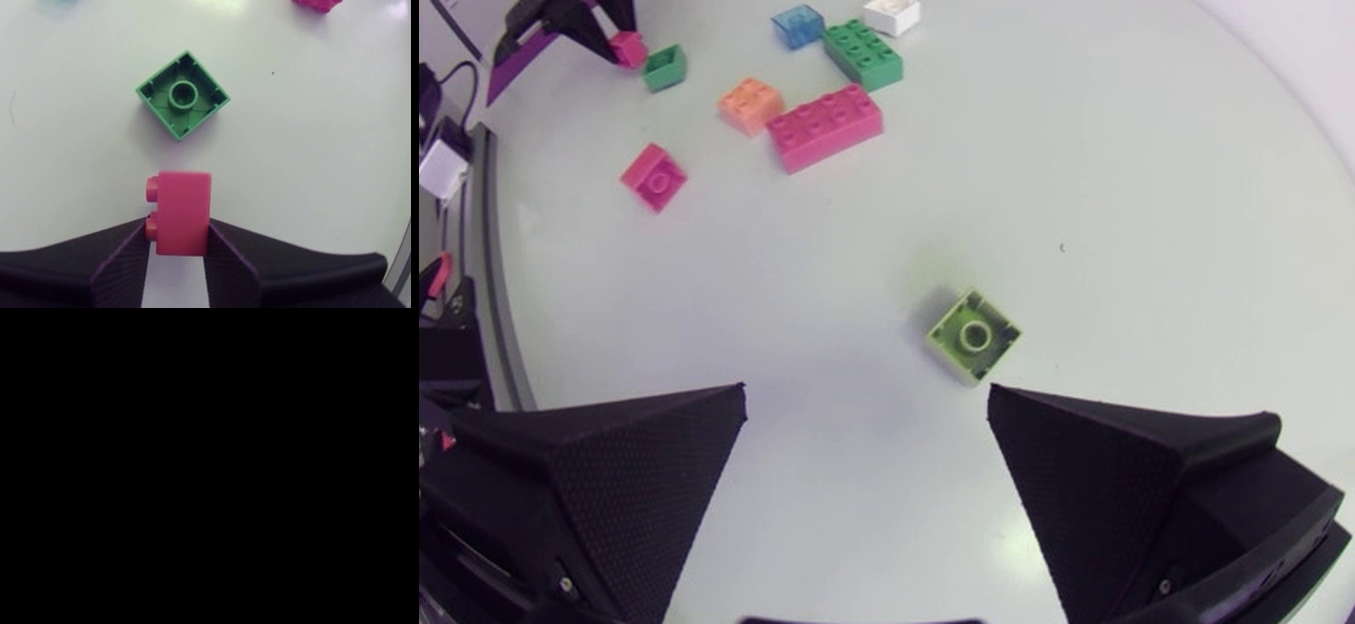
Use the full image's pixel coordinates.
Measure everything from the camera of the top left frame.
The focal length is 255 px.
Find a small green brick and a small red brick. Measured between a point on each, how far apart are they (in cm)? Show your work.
Small green brick: at (185, 94), depth ~ 11.9 cm
Small red brick: at (180, 211), depth ~ 9.9 cm
Gap across the image ~ 5.1 cm
Depth gap = 11.9 - 9.9 = 2.0 cm
Total distance = sqrt(gap across the image**2 + depth gap**2) = sqrt(5.1**2 + 2.0**2) = 5.5 cm
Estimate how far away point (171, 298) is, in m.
0.14
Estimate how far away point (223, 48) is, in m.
0.14
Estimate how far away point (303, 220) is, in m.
0.14
